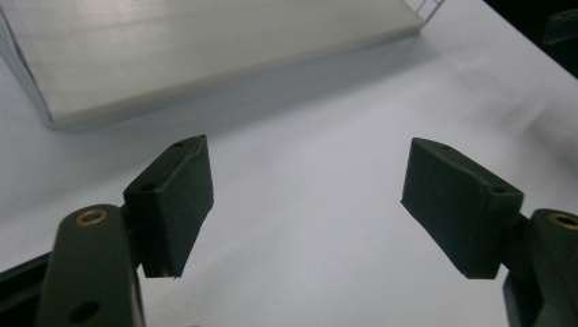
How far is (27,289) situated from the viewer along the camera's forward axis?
62mm

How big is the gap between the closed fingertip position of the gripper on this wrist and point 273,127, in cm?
12.4

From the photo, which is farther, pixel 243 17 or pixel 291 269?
pixel 243 17

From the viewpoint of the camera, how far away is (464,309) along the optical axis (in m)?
0.20

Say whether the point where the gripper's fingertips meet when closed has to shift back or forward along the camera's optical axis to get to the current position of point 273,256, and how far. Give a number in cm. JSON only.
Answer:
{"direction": "forward", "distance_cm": 7.1}

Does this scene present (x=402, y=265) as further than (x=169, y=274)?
Yes

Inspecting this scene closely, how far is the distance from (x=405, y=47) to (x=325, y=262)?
0.28 meters

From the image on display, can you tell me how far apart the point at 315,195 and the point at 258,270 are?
0.216 ft

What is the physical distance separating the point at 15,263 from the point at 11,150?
0.212 feet

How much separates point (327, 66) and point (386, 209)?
149 millimetres

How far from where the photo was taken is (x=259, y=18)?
265mm

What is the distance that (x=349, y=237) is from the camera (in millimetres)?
201

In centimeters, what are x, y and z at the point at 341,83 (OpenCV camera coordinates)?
(5.0, -7.6, 28.1)

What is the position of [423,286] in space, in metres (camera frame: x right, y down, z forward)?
(0.091, 0.083, 0.199)

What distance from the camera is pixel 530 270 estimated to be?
2.59 inches

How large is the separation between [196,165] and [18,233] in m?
0.12

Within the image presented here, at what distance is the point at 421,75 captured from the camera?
33.2 centimetres

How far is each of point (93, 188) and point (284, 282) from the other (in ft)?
0.40

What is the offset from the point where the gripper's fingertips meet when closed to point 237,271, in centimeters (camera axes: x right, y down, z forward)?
(-3.4, 6.6, 6.0)

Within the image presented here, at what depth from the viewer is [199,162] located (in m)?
0.10

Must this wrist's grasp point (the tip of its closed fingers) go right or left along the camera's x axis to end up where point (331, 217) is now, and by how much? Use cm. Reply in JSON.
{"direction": "right", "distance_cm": 2.5}

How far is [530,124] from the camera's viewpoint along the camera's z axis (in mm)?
352

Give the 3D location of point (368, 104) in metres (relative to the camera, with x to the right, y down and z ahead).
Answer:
(0.075, -0.056, 0.278)

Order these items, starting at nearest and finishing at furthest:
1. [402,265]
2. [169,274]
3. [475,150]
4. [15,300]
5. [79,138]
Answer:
[15,300] < [169,274] < [79,138] < [402,265] < [475,150]

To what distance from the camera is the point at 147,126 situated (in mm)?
196

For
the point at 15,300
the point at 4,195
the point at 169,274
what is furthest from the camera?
the point at 4,195

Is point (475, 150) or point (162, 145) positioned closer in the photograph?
point (162, 145)
